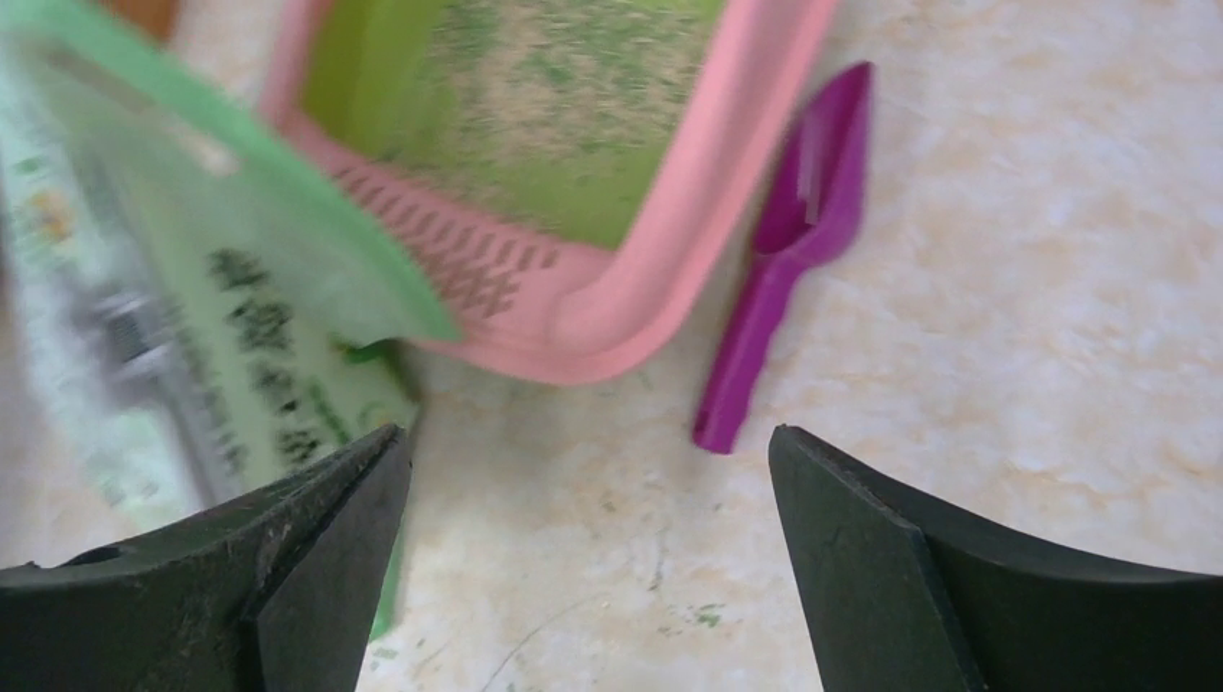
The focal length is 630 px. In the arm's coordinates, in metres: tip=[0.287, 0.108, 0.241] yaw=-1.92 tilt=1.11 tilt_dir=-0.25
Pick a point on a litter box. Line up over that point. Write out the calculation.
Litter box: pixel (571, 296)
Going straight down, the gripper lands at: (681, 472)
Gap right in the picture ≈ -0.039 m
Gap up in the picture ≈ 0.075 m
Picture right, in the arm's axes = (cos(yaw), sin(yaw)) = (cos(-1.92), sin(-1.92)) = (-0.342, -0.940)
Picture up, in the arm's axes = (-sin(yaw), cos(yaw)) = (0.940, -0.342)
Move = gap right × picture right + gap up × picture up = -0.039 × (-0.342, -0.940) + 0.075 × (0.940, -0.342) = (0.084, 0.011) m
New position = tip + move = (0.287, 0.108) + (0.084, 0.011) = (0.371, 0.119) m
Length of the move = √(0.084² + 0.011²) = 0.085 m
Lined up to begin with (within 0.02 m)? 0.085 ≥ 0.02, so no
